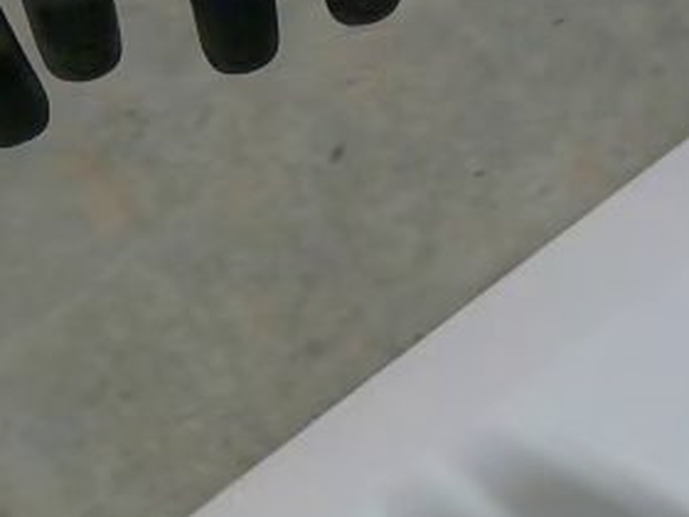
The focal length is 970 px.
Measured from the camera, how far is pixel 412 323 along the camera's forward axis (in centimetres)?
49.4

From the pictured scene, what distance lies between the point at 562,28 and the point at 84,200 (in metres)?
0.251

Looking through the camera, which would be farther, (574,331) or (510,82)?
(510,82)

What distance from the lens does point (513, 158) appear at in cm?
49.9

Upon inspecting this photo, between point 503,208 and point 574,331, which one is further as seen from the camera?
point 503,208

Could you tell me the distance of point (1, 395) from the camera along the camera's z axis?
46.9 centimetres

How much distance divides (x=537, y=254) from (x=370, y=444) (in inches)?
6.12

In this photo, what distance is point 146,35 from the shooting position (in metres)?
0.473

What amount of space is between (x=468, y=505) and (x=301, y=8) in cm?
28.8

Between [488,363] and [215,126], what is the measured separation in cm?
18.3

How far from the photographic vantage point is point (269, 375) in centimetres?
48.6

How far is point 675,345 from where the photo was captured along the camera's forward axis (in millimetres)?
285

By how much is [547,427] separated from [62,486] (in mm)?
279

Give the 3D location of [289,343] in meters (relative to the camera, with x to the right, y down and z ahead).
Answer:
(-0.027, 0.043, 0.487)

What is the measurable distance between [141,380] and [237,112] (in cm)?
13.9

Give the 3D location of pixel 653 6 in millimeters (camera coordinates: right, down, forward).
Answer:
(159, -128, 507)

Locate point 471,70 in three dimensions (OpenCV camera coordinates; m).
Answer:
(0.064, -0.093, 0.495)

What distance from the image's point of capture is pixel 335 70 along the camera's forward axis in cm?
48.6

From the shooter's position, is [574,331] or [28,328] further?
[28,328]

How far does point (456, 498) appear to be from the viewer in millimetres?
286

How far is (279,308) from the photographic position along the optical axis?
485 millimetres
